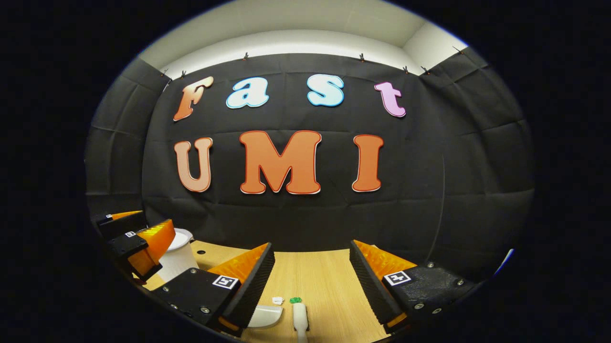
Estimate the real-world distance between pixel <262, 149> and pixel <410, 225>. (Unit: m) 0.882 meters
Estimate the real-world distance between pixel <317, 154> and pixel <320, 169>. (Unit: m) 0.074 meters
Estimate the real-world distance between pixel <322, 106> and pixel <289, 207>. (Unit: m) 0.530 meters
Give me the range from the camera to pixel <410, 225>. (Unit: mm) 662 millimeters
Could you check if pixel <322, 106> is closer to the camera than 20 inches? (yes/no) no
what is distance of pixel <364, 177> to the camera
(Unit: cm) 65.0 centimeters
